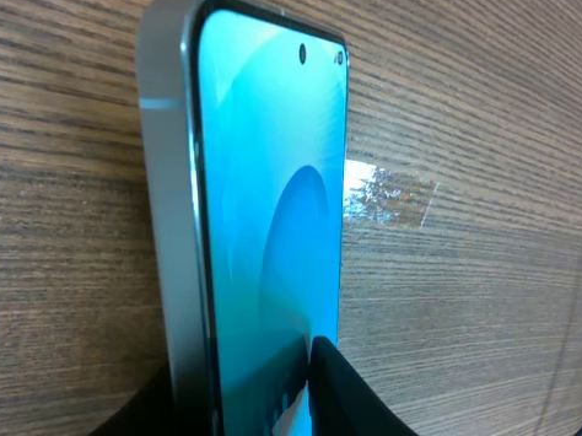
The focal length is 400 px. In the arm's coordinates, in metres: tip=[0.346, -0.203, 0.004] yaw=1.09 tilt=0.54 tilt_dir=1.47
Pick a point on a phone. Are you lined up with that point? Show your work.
Phone: at (244, 68)
Going straight down, the gripper lands at: (259, 356)
Error right in the image ≈ -0.010 m
Error up in the image ≈ 0.064 m
Image right, in the arm's axes = (cos(yaw), sin(yaw)) = (cos(1.09), sin(1.09)) = (0.462, 0.887)
Image up, in the arm's axes = (-sin(yaw), cos(yaw)) = (-0.887, 0.462)
Move = error right × image right + error up × image up = -0.010 × (0.462, 0.887) + 0.064 × (-0.887, 0.462) = (-0.061, 0.021) m
Goal = tip + move = (0.346, -0.203) + (-0.061, 0.021) = (0.285, -0.182) m
Distance to move = √((-0.061)² + 0.021²) = 0.065 m
Lined up (within 0.02 m)? 0.065 ≥ 0.02, so no
